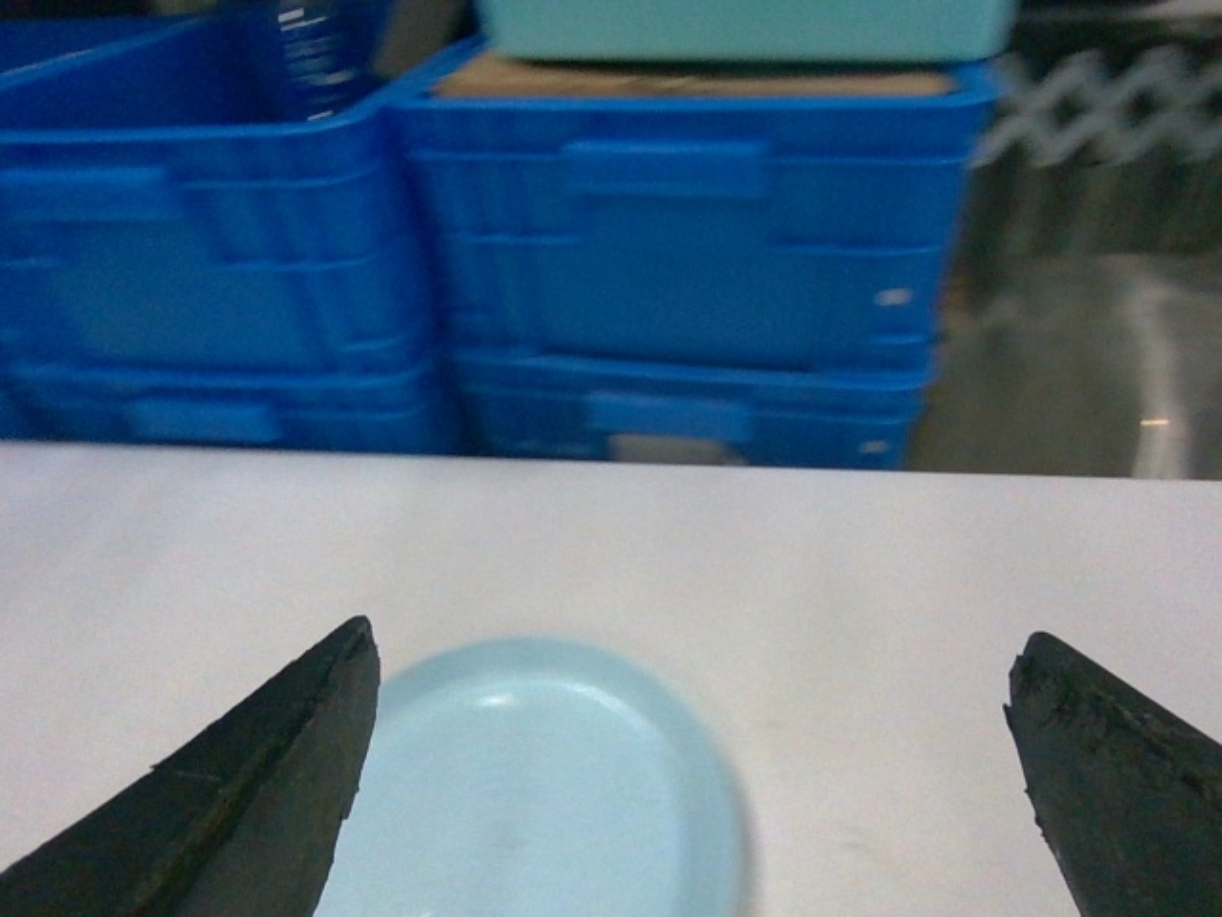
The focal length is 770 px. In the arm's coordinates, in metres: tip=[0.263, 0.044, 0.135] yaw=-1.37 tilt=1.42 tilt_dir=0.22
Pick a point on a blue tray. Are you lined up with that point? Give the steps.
Blue tray: at (535, 786)
Where the gripper would land, going straight down: below the image
Offset right in the image ≈ -0.068 m
Offset up in the image ≈ 0.106 m
Image right, in the arm's axes = (cos(yaw), sin(yaw)) = (cos(-1.37), sin(-1.37)) = (0.199, -0.980)
Image up, in the arm's axes = (-sin(yaw), cos(yaw)) = (0.980, 0.199)
Move = offset right × image right + offset up × image up = -0.068 × (0.199, -0.980) + 0.106 × (0.980, 0.199) = (0.090, 0.088) m
New position = tip + move = (0.263, 0.044) + (0.090, 0.088) = (0.353, 0.132) m
Distance to move = √(0.090² + 0.088²) = 0.126 m
Lined up (within 0.02 m)? 0.126 ≥ 0.02, so no
